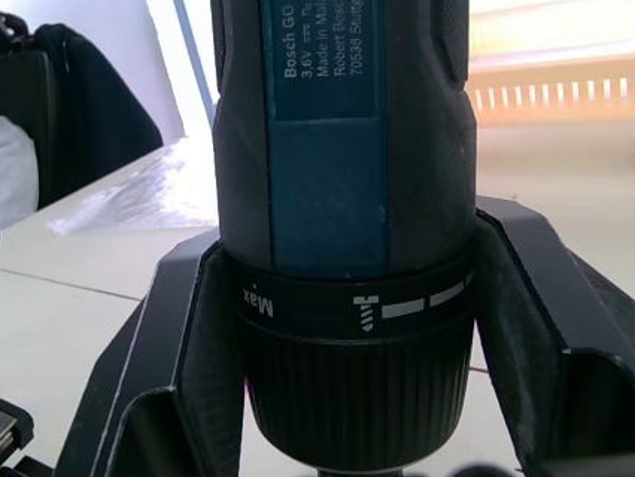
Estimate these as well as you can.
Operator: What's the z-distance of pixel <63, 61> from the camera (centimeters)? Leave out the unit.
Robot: 88.6
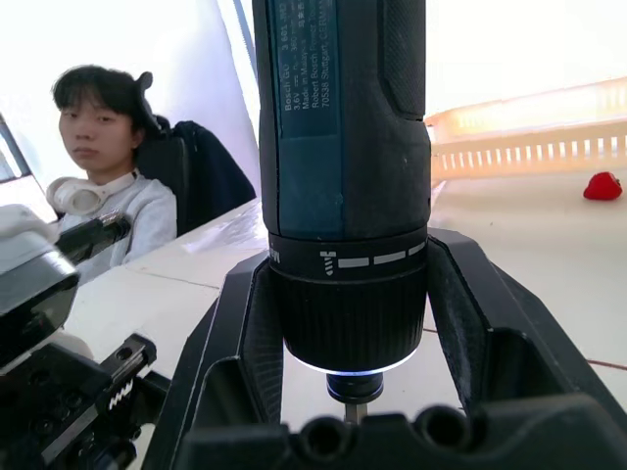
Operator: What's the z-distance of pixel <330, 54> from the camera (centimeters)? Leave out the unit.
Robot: 6.7
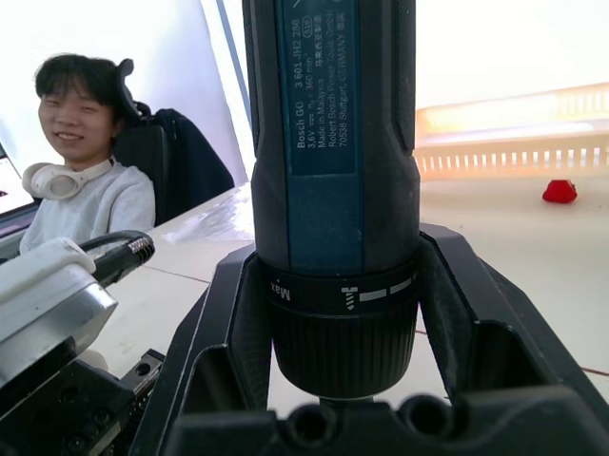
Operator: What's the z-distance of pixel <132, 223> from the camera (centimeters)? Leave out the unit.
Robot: 83.7
